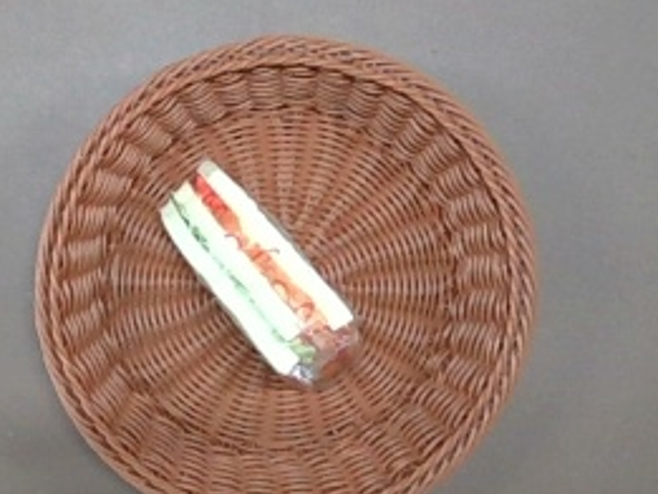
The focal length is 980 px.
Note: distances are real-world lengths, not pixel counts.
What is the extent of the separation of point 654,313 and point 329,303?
0.26 meters

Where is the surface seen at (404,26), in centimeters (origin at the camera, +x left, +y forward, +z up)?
(-4.5, 63.6, 13.8)

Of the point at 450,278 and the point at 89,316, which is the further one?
the point at 450,278

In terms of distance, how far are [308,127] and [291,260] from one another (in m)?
0.12

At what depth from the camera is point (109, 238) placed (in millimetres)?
598

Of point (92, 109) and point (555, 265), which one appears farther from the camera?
point (555, 265)

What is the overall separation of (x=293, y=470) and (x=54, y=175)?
0.787 feet

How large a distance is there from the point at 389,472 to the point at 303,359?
136 mm

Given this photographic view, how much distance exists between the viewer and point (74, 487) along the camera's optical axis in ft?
2.02

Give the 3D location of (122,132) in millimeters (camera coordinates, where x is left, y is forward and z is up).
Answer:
(122, 568, 68)

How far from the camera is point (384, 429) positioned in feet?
2.04

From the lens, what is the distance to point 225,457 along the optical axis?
60.9 centimetres

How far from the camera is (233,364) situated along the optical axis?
2.032ft

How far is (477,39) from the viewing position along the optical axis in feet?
2.11

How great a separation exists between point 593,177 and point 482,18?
123 millimetres

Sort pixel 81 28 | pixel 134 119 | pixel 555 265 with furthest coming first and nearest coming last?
pixel 555 265, pixel 81 28, pixel 134 119

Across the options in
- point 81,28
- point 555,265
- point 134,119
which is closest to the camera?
point 134,119

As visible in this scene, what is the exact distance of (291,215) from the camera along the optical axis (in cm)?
61.0

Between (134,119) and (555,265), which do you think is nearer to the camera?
(134,119)

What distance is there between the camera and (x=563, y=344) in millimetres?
661

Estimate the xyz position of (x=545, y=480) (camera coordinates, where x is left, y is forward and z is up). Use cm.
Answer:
(-13.8, 66.3, -15.2)

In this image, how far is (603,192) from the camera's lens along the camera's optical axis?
66.0cm

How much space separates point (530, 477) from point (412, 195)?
0.662 feet
